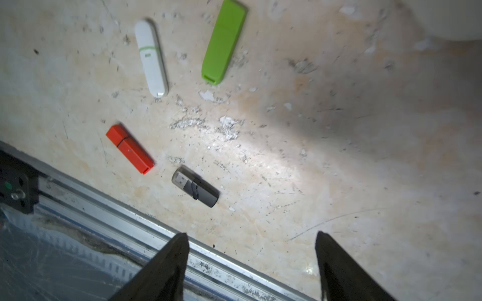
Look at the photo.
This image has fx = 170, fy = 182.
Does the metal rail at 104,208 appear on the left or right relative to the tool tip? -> left
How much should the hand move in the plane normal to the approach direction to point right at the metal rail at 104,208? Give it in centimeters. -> left: 19.1, down: 8.2
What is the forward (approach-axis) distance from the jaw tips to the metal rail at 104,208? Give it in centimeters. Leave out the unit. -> 10.5
